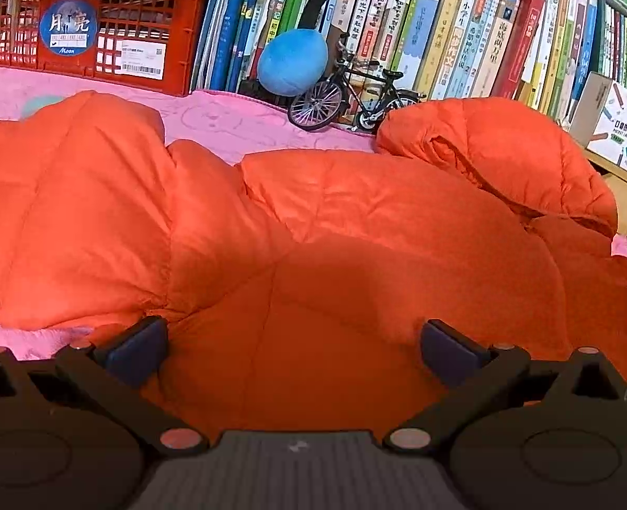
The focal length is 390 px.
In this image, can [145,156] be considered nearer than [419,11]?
Yes

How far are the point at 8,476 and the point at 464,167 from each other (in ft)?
1.113

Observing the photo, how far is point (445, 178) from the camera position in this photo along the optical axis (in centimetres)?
25.5

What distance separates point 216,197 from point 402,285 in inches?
3.76

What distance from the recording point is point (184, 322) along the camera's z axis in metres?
0.143

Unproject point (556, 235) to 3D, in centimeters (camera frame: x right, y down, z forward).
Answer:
(19.0, -1.2, 26.3)

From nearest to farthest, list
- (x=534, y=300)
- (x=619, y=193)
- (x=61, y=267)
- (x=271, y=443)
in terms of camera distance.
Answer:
1. (x=271, y=443)
2. (x=61, y=267)
3. (x=534, y=300)
4. (x=619, y=193)

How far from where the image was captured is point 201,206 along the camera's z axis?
169mm

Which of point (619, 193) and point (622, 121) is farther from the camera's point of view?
point (619, 193)

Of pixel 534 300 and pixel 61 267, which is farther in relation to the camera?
pixel 534 300

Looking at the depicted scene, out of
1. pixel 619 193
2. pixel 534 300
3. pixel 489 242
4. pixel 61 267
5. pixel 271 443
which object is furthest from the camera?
pixel 619 193

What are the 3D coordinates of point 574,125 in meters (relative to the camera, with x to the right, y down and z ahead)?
(0.336, -0.158, 0.398)

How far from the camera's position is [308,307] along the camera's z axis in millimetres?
159

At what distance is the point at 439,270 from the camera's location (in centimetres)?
19.4

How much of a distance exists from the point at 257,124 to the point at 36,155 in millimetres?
243

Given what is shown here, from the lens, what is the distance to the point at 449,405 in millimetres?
72

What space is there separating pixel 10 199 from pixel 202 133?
0.208 meters

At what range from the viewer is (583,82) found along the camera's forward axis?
387 millimetres

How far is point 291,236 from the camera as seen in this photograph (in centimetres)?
19.1

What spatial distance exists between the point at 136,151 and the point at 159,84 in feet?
0.891

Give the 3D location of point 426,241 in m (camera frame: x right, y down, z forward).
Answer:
(0.062, -0.007, 0.208)

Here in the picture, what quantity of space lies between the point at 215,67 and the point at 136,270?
0.333 meters

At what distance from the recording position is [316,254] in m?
0.183
